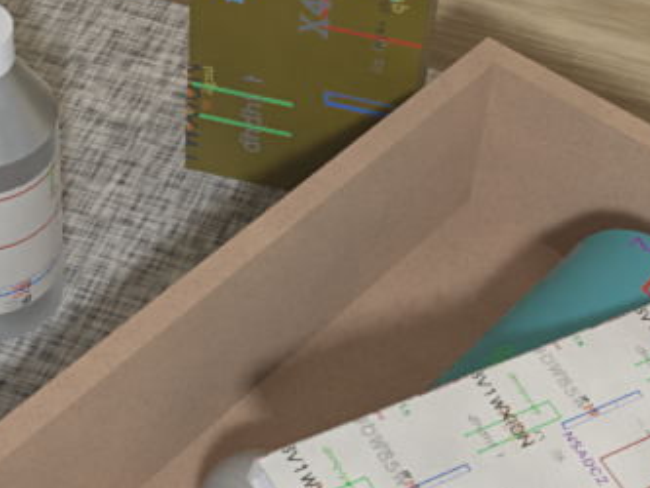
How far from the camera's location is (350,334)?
2.154 ft

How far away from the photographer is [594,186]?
0.66 metres

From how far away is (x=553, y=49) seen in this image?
88.6 cm

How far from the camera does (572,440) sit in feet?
1.71

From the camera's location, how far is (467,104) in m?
0.66

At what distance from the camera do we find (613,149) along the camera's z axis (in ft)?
2.12

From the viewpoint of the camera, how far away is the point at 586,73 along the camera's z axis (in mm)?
890

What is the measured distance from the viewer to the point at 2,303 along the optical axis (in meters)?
0.63
